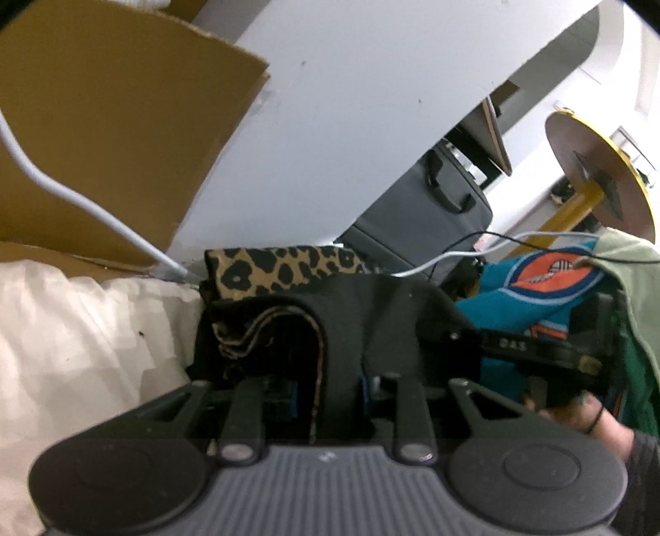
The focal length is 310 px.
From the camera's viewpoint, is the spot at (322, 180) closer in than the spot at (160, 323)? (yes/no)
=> No
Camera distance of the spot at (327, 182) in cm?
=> 28.7 centimetres
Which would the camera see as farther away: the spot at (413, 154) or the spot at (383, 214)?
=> The spot at (383, 214)
